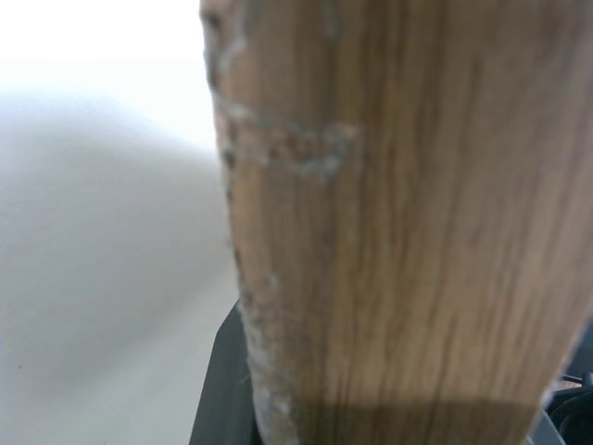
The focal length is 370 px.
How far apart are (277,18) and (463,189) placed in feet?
0.09

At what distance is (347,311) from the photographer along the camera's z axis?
0.05 meters

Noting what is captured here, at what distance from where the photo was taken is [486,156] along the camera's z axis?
37mm

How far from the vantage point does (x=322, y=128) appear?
39mm

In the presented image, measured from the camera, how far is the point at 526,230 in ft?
0.13

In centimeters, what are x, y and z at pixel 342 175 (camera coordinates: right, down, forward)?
(0.5, -0.5, 4.0)

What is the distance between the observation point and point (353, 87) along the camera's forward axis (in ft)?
0.12

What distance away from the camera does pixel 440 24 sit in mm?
34

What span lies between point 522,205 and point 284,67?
29 mm

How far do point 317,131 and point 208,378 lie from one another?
0.05 meters

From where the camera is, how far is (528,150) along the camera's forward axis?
0.122 ft

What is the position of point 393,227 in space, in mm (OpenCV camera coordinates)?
(11, 0, 42)

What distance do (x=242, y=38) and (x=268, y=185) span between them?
0.051 feet

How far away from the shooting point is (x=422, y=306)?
4.6 centimetres

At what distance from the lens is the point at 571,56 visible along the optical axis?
34 mm

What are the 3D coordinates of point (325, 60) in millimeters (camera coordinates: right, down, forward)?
(3, -16, 36)

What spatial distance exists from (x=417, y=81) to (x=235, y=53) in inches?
0.72
